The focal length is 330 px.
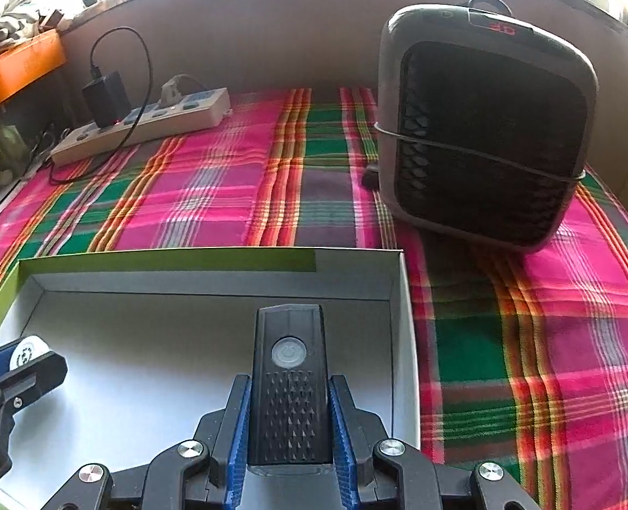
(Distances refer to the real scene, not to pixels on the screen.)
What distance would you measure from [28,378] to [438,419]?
189 mm

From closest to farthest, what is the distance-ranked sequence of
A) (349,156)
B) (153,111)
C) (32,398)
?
(32,398) < (349,156) < (153,111)

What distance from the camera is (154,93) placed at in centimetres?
44.7

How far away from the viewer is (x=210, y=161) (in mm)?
280

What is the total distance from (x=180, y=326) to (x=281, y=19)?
1.378ft

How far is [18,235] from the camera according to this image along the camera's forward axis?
248 mm

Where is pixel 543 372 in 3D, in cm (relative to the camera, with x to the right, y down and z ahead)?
(11.7, 5.3, 12.9)

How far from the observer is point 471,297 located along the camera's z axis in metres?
0.163

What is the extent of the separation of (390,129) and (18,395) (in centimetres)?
21.9

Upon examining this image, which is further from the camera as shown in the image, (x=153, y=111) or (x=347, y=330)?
(x=153, y=111)

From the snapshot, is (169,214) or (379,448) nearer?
(379,448)

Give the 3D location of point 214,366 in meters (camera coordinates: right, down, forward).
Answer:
(-0.045, 0.050, 0.141)

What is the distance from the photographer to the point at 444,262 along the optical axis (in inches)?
7.08

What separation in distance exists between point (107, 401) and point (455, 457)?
0.164 meters

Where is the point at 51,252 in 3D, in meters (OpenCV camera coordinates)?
(-0.219, -0.011, 0.215)

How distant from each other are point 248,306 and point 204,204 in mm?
105

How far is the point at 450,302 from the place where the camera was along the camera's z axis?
0.161 m

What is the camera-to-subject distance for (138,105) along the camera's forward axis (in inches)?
18.08

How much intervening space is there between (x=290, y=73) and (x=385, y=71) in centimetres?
33.0

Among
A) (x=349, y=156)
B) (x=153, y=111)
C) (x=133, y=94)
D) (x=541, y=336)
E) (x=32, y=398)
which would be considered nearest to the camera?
(x=32, y=398)

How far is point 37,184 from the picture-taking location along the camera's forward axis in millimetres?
332

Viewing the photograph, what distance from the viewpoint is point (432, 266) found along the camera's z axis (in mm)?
179
